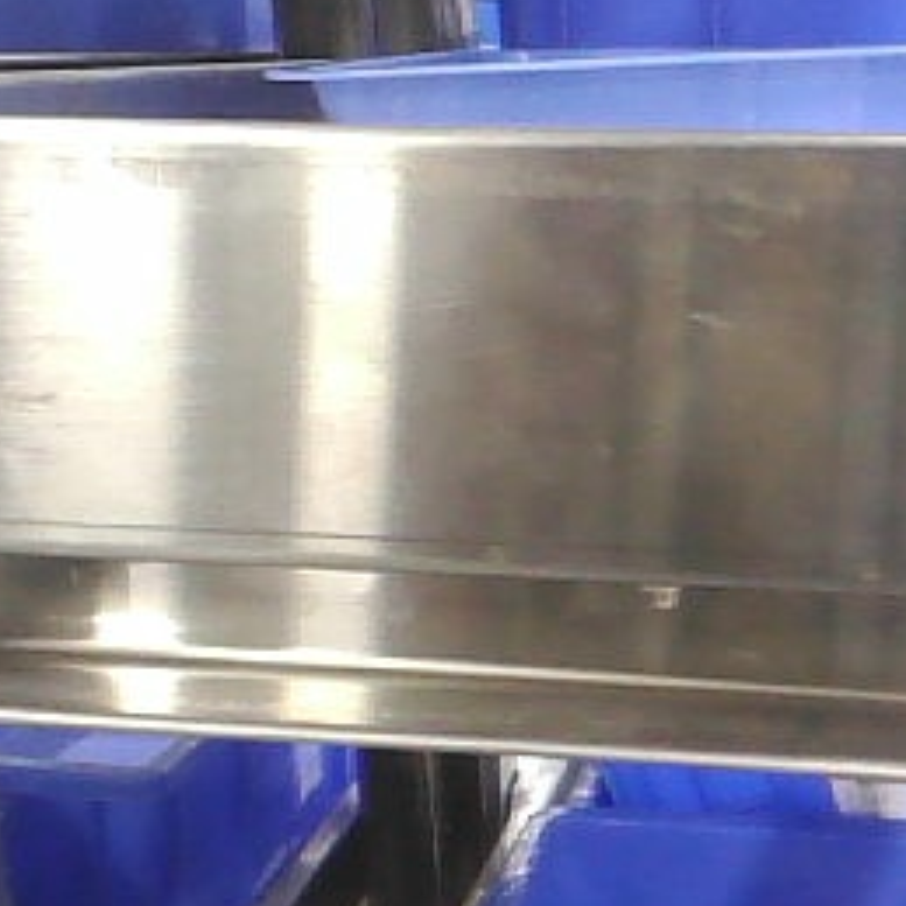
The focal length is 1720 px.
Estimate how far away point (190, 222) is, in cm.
26.2
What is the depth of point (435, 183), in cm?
25.6
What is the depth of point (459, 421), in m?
0.267
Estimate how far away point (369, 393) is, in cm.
26.6
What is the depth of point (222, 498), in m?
0.274
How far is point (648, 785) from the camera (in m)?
0.938
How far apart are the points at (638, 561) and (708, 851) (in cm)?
63.8
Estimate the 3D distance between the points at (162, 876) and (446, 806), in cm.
30.7
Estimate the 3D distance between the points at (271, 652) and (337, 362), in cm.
7.1
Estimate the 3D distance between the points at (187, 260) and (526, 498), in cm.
6.3
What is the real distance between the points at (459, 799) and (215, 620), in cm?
98.5
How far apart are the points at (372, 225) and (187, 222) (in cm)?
2.9
